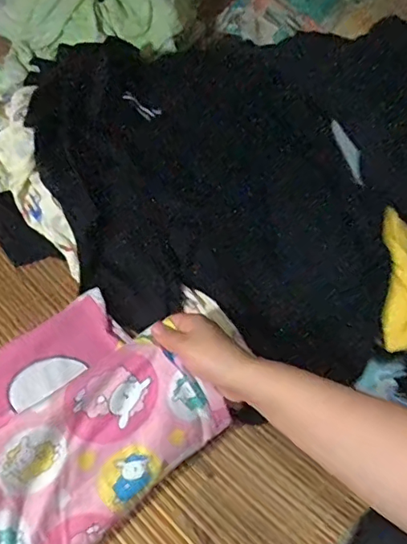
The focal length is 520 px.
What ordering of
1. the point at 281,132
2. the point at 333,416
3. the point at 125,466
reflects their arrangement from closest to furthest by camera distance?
1. the point at 333,416
2. the point at 125,466
3. the point at 281,132

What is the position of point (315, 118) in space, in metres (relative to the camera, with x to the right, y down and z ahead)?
(0.115, -0.158, 0.547)

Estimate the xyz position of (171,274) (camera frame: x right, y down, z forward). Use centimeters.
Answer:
(-3.9, 0.3, 62.5)

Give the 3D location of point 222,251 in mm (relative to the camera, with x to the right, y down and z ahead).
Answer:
(22, -23, 602)

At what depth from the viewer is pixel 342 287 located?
21.08 inches

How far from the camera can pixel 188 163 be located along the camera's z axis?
621 millimetres

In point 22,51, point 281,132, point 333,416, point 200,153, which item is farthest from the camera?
point 22,51

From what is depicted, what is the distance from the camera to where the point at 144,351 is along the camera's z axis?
19.43 inches

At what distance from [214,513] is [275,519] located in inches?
2.31

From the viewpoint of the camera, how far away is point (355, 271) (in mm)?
521

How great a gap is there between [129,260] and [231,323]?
15.0 cm

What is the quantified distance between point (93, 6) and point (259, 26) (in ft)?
1.020

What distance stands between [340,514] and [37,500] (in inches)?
11.09

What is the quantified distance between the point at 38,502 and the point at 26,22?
0.821 m

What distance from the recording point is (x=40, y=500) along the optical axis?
43.3 centimetres

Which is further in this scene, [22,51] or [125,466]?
[22,51]

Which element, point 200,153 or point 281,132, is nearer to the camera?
point 281,132

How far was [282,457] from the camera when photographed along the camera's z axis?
533 mm

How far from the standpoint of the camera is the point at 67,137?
678 mm

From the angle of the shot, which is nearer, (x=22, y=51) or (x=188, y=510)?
(x=188, y=510)

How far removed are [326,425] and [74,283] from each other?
0.390 m

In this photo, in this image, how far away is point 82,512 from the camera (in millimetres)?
448

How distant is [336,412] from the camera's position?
0.402 meters
